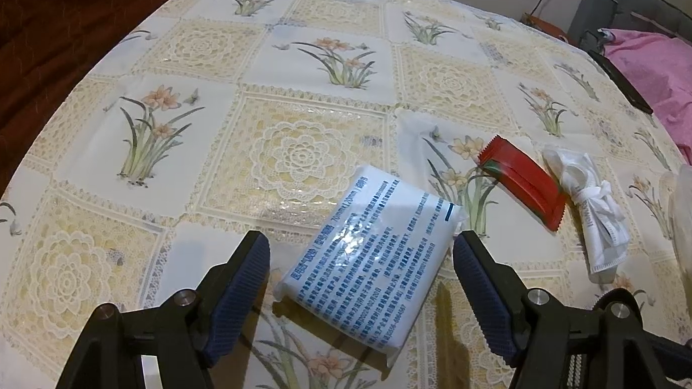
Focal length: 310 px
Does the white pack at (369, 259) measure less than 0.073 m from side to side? yes
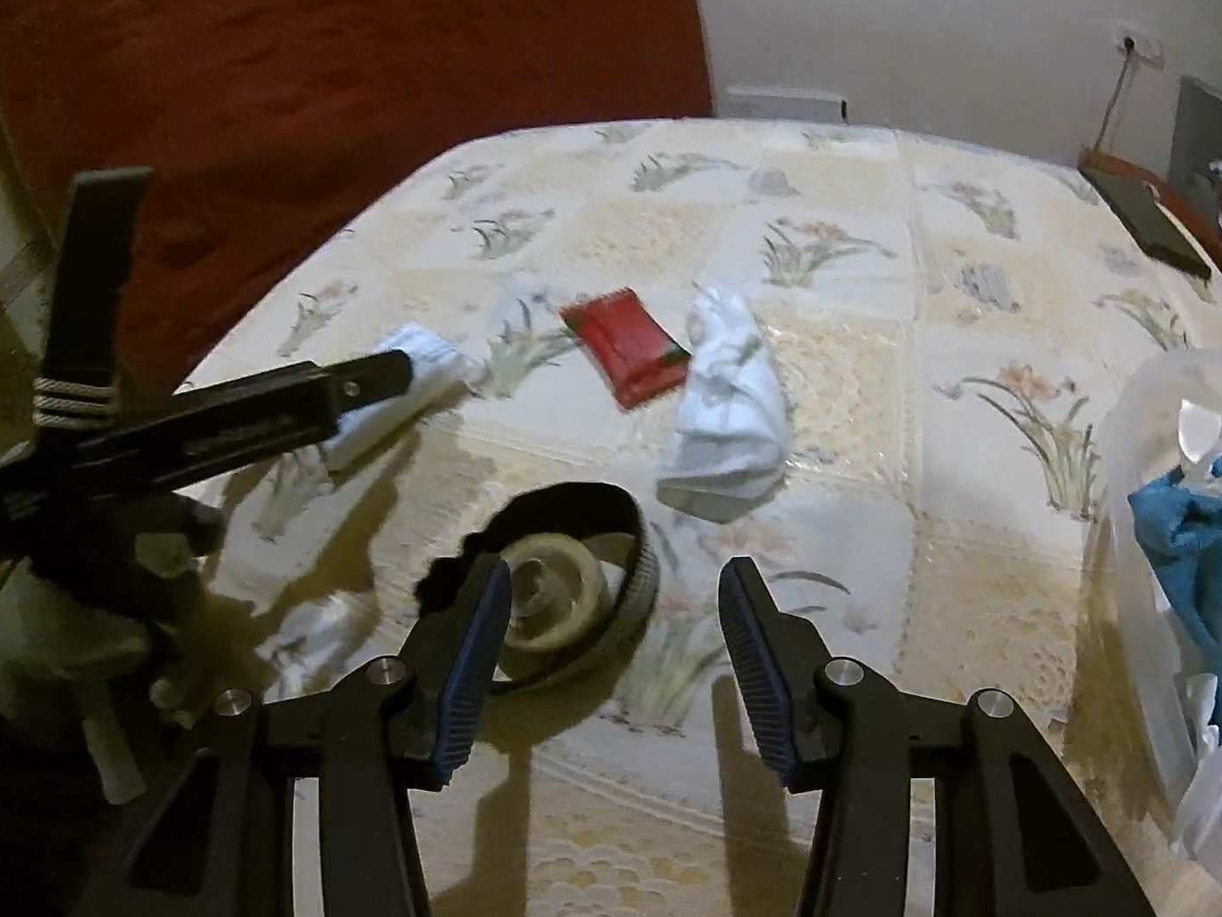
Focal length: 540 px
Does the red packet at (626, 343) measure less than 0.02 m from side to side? no
